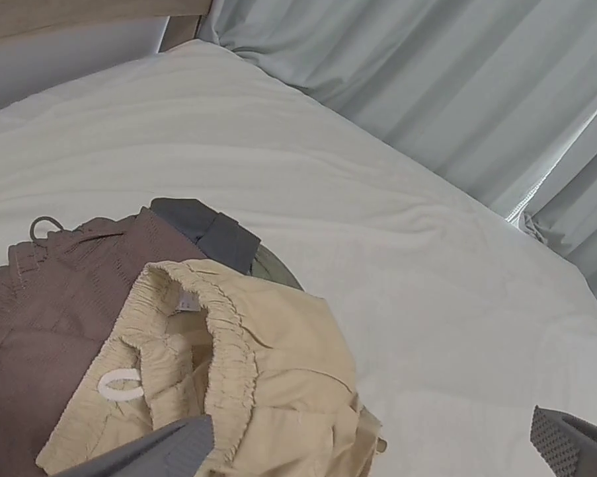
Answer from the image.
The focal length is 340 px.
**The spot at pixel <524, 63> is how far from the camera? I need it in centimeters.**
94.4

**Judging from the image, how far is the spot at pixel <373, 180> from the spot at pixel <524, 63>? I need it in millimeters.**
735

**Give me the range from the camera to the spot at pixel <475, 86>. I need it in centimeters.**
104.2

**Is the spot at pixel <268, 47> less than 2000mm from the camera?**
yes

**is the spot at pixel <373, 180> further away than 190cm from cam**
no

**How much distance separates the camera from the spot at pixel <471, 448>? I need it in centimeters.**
38.0

